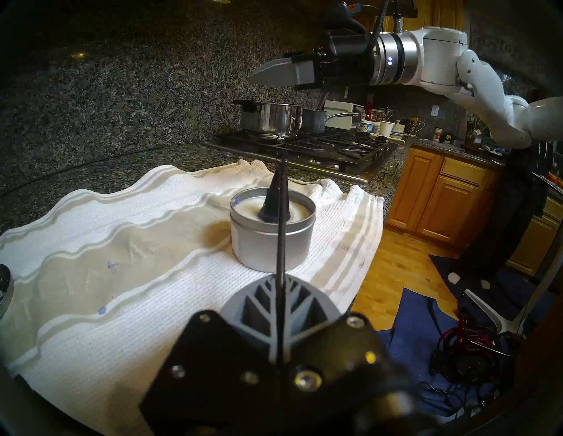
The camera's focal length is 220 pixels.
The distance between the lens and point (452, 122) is 181.9 cm.
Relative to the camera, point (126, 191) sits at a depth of 31.0 cm.
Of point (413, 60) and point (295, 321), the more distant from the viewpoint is point (413, 60).
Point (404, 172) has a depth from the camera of 176.9 cm.
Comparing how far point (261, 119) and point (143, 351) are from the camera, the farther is point (261, 119).
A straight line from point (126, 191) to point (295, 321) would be 34.6 cm long.
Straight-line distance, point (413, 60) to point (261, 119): 43.2 cm.
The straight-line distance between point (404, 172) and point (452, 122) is 81.7 cm.
